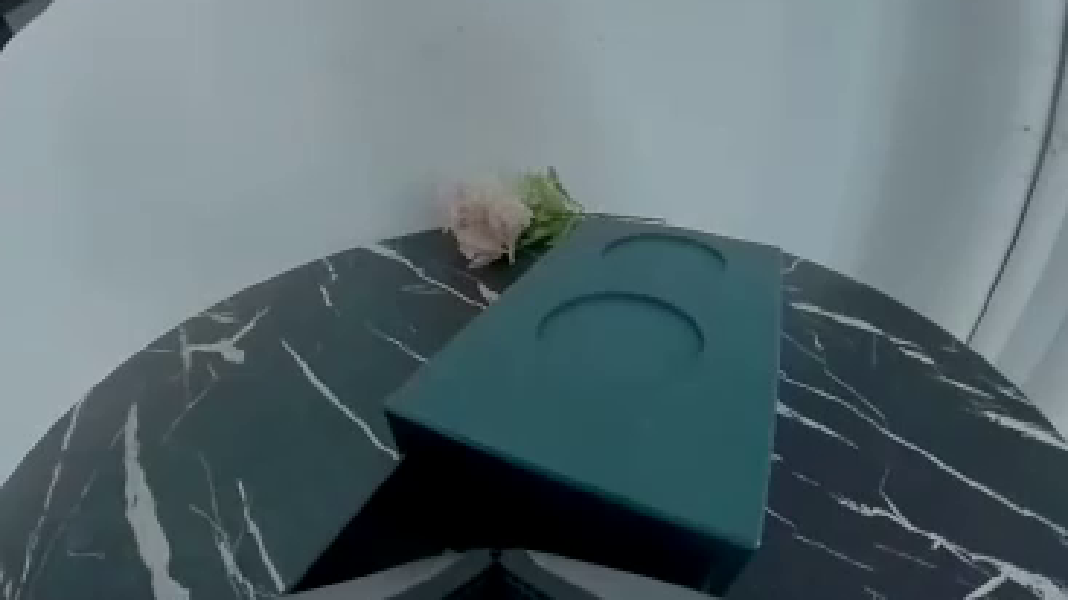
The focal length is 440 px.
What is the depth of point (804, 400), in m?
0.243
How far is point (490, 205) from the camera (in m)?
0.397
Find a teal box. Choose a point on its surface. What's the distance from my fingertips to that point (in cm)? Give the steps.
Where the fingertips would meet: at (480, 553), depth ≈ 10.7 cm
Teal box: at (606, 406), depth ≈ 16.7 cm
Forward = object depth − fingertip depth = 16.7 − 10.7 = 6.0 cm
Right of the fingertips ≈ 4.5 cm
Down from the fingertips ≈ -3.0 cm
Straight-line distance = √(forward² + right² + down²) = √(6.0² + 4.5² + (-3.0)²) = 8.1 cm
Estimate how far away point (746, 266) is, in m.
0.249
